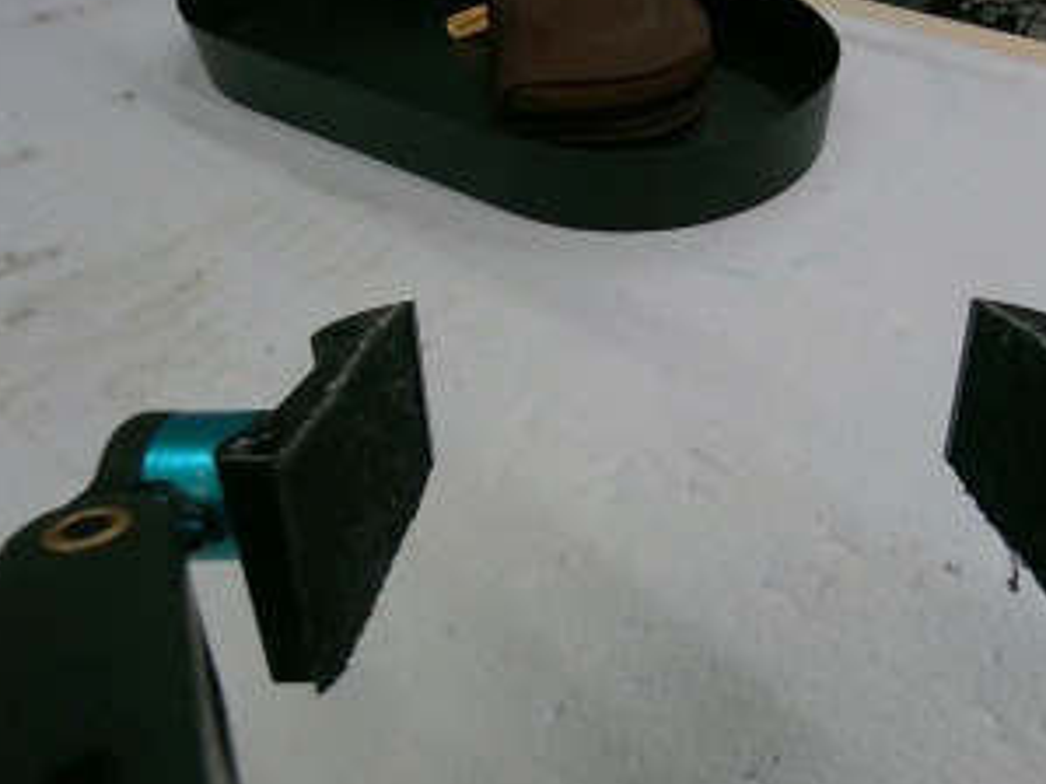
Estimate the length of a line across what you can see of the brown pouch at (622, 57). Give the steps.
Actual span ≈ 7.8 cm
Endpoints: (498, 57), (708, 57)
Span in pixels = 708 − 498 = 210 px
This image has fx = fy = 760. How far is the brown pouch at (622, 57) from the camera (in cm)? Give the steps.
Distance from the camera = focal length × actual span / span in pixels = 760 × 7.8 / 210 = 28.2 cm
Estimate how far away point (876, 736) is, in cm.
14.4
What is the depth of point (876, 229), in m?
0.250
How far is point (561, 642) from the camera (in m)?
0.158
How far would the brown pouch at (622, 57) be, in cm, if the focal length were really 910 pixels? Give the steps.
Distance from the camera = focal length × actual span / span in pixels = 910 × 7.8 / 210 = 33.8 cm
